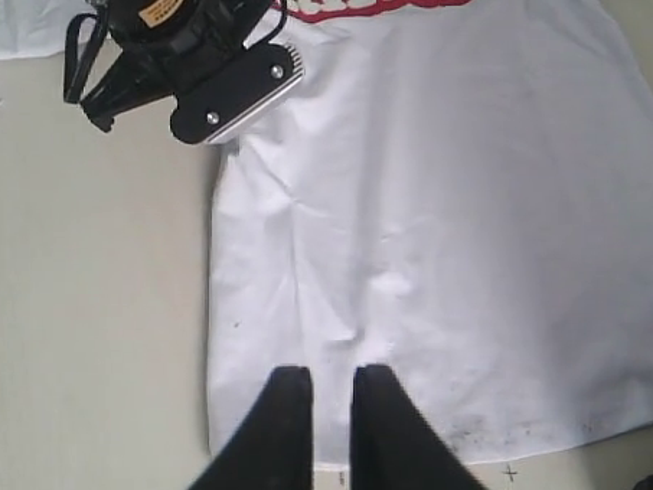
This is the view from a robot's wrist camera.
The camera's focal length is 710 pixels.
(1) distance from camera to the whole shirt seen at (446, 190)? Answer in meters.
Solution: 0.514 meters.
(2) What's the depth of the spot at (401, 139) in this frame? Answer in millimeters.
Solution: 531 millimeters.
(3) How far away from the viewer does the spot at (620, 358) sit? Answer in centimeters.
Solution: 46.9 centimeters.
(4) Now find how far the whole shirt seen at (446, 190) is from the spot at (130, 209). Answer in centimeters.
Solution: 22.3 centimeters.
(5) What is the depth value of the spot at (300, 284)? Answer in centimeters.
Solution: 47.0 centimeters.
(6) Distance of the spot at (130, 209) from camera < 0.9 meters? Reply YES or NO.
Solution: YES.
